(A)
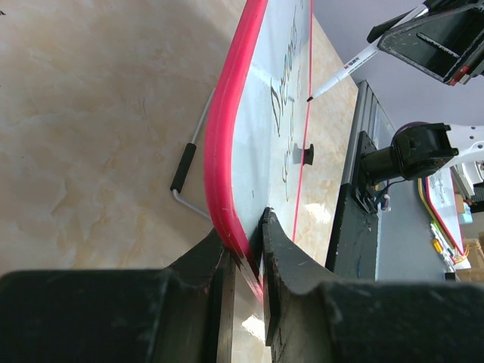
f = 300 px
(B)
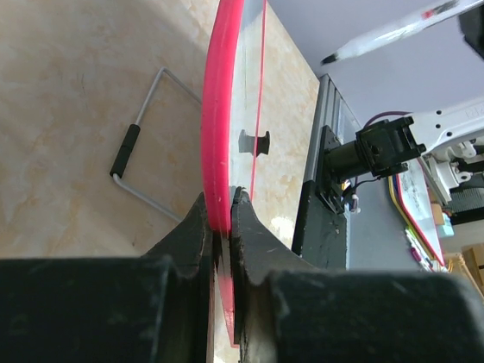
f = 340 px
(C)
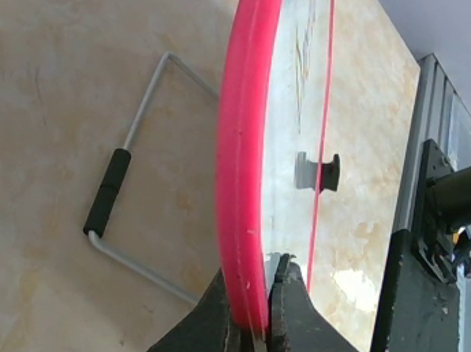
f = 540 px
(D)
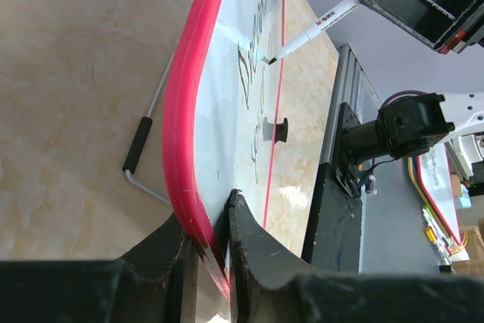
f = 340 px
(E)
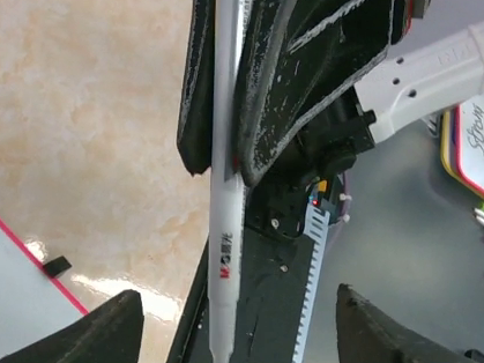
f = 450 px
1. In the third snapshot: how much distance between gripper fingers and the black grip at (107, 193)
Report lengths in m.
0.147
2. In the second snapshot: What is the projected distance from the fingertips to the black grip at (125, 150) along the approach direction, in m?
0.103
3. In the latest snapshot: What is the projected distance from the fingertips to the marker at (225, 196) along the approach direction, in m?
0.010
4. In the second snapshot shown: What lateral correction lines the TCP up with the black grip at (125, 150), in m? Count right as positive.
-0.082
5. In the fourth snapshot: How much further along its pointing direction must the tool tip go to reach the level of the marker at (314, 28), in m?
0.163
